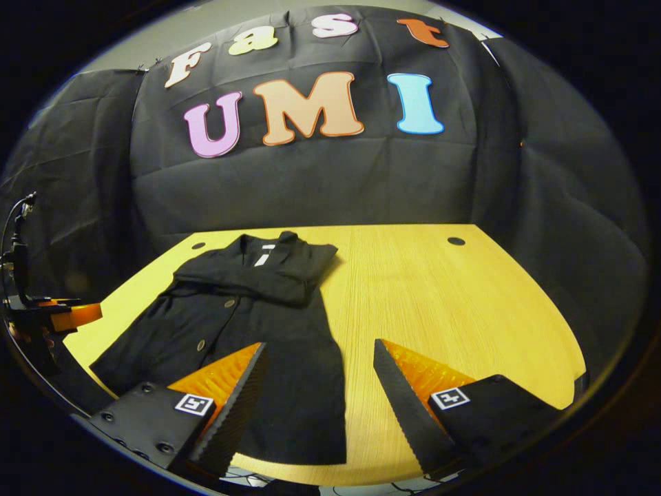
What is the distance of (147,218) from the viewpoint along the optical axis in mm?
887

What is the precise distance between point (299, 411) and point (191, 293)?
341mm

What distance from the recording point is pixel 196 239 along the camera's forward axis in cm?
80.0

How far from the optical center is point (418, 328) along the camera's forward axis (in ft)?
1.007

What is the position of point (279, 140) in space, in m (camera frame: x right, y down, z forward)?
(-0.174, -0.447, 0.724)

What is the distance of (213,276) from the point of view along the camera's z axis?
0.381m

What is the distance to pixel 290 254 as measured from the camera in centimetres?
58.6

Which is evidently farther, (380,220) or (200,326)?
(380,220)

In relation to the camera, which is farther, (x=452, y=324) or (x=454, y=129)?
(x=454, y=129)

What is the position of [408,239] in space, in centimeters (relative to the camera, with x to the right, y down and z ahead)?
(23.4, -3.3, 65.4)

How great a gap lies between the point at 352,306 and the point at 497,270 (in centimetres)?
39.3

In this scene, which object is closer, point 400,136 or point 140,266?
point 400,136

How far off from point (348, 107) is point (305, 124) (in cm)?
16.5

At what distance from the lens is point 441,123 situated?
64.2cm

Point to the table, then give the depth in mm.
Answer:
(443,302), 359 mm

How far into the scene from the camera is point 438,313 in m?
0.334

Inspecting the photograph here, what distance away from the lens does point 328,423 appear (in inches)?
6.67

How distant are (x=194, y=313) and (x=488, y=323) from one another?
51.1 centimetres
